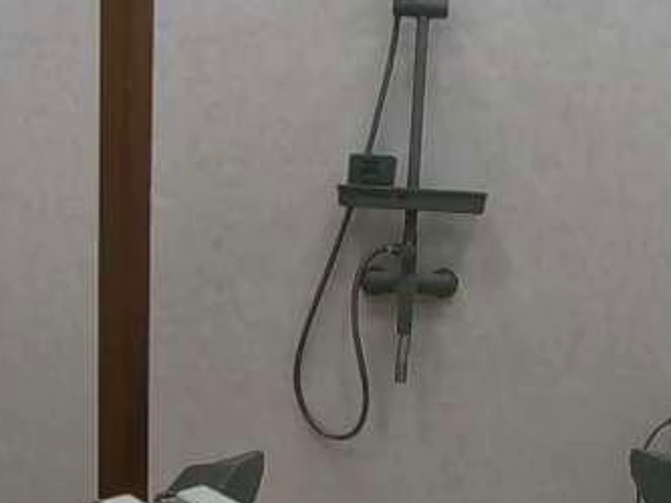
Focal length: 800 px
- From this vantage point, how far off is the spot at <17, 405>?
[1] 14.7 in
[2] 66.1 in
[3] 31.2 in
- [2]
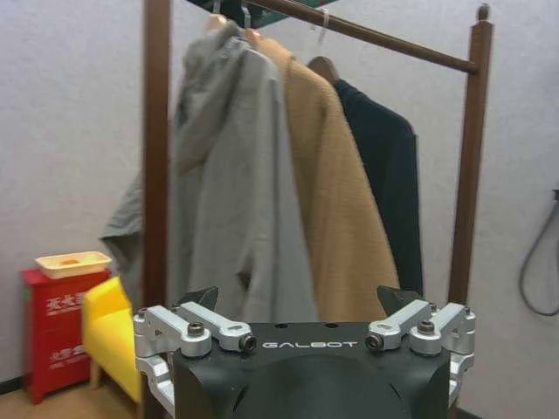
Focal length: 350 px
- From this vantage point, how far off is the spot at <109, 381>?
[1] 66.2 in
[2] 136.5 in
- [1]
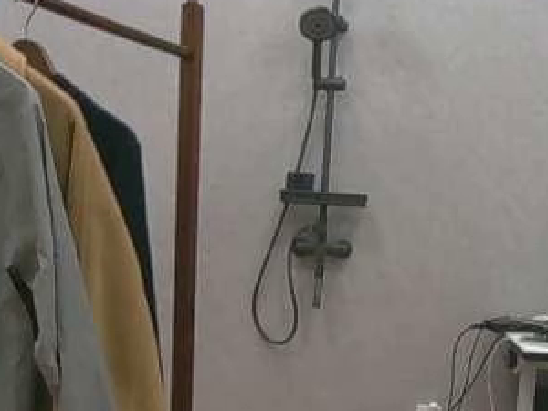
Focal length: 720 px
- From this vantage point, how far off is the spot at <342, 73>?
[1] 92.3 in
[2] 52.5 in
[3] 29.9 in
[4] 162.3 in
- [1]
